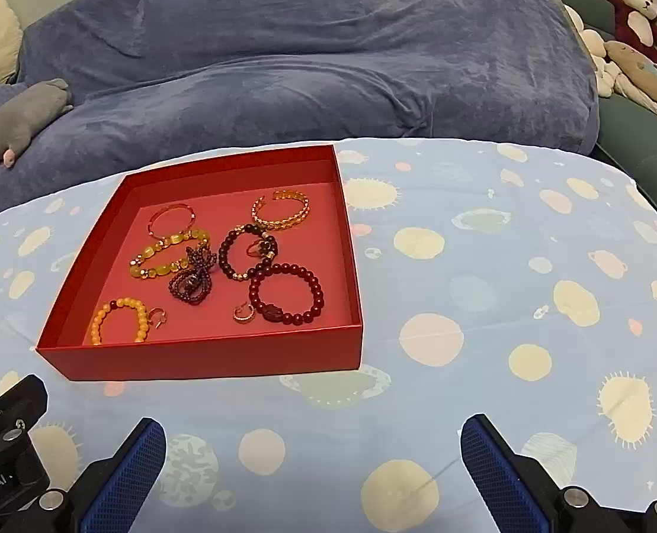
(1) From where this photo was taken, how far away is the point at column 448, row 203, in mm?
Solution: around 379 millimeters
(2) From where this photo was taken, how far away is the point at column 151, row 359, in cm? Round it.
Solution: around 22 centimeters
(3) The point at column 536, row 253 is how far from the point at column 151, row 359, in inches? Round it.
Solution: around 14 inches
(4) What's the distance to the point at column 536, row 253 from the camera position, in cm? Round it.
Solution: around 32 centimeters
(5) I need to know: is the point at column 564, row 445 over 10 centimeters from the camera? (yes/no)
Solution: yes
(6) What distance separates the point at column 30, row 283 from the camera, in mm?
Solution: around 327 millimeters
